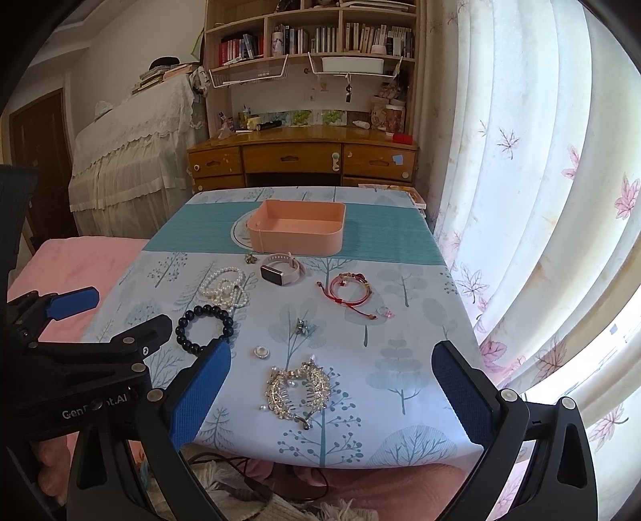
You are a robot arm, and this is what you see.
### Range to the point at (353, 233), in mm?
487 mm

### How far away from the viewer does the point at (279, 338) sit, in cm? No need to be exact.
30 cm

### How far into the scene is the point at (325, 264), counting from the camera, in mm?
414 mm

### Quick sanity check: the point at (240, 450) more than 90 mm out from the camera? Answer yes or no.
yes

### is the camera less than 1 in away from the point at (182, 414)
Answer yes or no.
no

